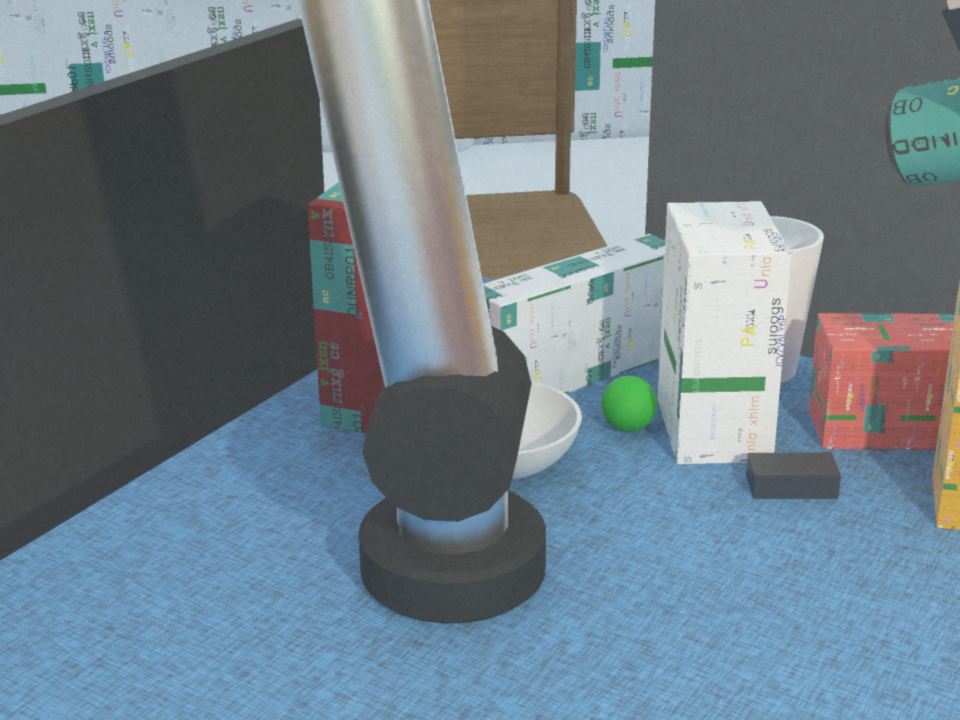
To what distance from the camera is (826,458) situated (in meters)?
1.038

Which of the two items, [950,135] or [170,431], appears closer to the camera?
[950,135]

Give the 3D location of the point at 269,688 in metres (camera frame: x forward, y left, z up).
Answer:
(0.849, 0.116, -0.180)

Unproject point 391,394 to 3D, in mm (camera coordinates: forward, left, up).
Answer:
(854, 49, -19)

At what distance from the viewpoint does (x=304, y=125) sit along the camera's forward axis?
1400 mm

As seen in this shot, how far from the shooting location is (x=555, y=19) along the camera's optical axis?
269.8 cm

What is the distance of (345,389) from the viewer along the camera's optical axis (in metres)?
1.101

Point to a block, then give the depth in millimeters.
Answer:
(793, 475), 1018 millimeters

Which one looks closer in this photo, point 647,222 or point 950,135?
point 950,135

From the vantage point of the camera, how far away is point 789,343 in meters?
1.163

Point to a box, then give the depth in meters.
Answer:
[585, 313], 1.147 meters

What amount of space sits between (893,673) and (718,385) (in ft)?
0.824

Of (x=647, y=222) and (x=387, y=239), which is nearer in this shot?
(x=387, y=239)

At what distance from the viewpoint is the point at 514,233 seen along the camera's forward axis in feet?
8.710

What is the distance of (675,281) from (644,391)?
8.5cm

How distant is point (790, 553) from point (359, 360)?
12.84 inches

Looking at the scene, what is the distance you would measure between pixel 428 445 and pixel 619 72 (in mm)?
3803

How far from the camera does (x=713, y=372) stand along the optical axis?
1.037m

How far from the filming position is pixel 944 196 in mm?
1486
